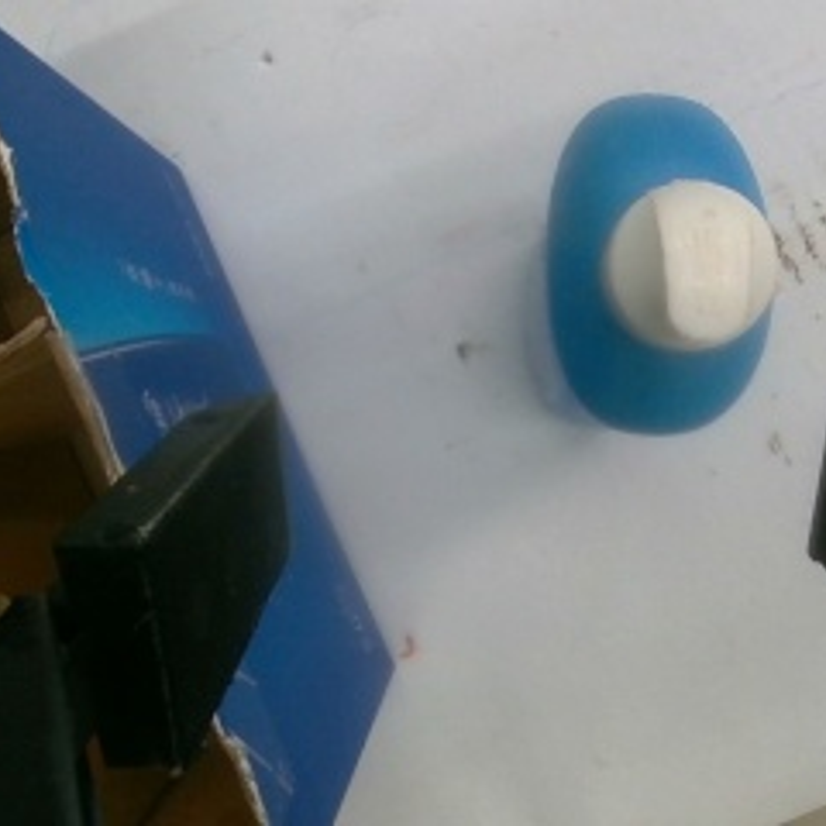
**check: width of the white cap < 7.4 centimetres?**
yes

